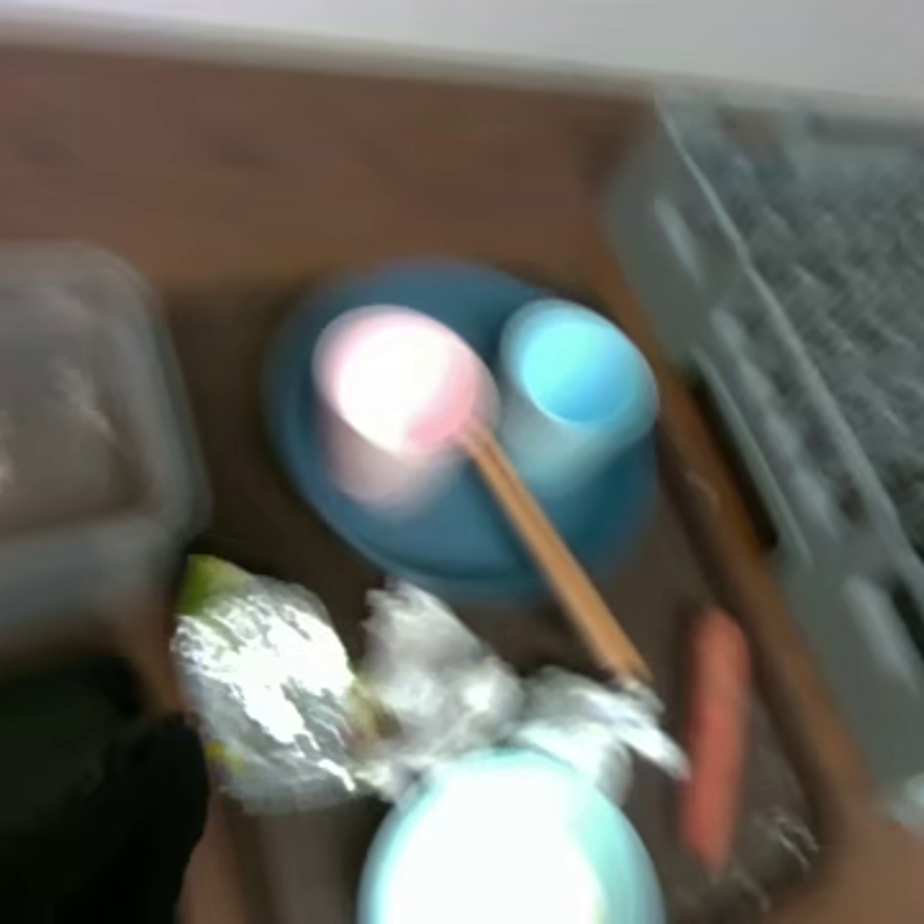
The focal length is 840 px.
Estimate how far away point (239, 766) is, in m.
0.35
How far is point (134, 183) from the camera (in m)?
0.49
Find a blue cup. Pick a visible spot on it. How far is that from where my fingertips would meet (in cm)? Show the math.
Where the fingertips would meet: pixel (570, 758), depth ≈ 9.5 cm
Blue cup: pixel (581, 388), depth ≈ 46.2 cm
Forward = object depth - fingertip depth = 46.2 - 9.5 = 36.7 cm
Right of the fingertips ≈ 0.2 cm
Down from the fingertips ≈ -7.5 cm
Distance = sqrt(forward^2 + right^2 + down^2) = sqrt(36.7^2 + 0.2^2 + (-7.5)^2) = 37.5 cm
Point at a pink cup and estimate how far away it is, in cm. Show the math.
Location: (404, 383)
Edges: (334, 481), (440, 326)
Apparent size = sqrt((440 - 334)^2 + (481 - 326)^2) = 188 px
True size ≈ 9.1 cm
Depth = focal length * true size / apparent size = 840 * 9.1 / 188 = 40.7 cm
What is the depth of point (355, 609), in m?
0.42
